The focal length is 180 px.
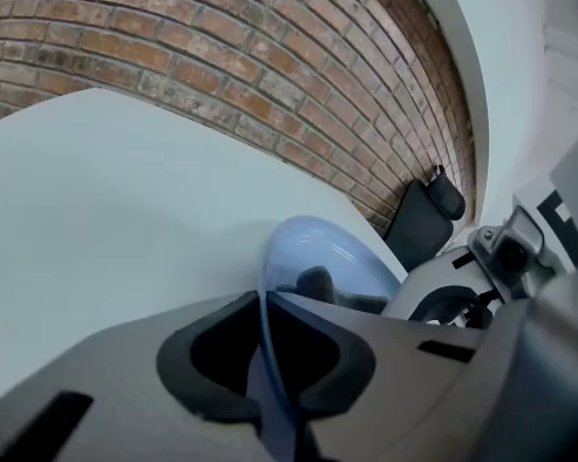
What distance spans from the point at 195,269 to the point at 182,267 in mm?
11

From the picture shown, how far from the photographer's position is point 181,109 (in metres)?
0.292

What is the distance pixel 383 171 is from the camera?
2.165ft

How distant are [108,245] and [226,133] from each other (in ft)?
1.258

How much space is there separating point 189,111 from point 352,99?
43.3cm

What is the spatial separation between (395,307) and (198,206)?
19.8 centimetres

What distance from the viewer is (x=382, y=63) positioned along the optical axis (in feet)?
1.158

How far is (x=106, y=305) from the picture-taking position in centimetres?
6.9

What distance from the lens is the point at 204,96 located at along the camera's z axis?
0.293 metres

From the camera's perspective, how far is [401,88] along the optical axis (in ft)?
1.390

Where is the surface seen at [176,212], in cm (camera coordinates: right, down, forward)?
(-10.8, -1.6, 14.9)

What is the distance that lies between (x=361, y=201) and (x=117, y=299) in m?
0.800

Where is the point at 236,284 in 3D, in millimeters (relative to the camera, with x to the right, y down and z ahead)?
(-44, 46, 145)

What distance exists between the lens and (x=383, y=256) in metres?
0.436

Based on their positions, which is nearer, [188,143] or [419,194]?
[188,143]

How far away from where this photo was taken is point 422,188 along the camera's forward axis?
726 millimetres

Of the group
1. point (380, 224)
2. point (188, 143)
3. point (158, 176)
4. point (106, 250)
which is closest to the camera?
point (106, 250)

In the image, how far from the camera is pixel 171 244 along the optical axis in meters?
0.127

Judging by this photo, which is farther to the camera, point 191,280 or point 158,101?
point 158,101

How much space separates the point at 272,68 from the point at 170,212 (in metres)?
0.389

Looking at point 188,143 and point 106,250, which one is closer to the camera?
point 106,250

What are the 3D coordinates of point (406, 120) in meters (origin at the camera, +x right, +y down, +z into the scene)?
(0.436, -0.375, 0.517)

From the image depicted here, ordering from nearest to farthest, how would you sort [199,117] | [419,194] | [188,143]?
[188,143] → [199,117] → [419,194]
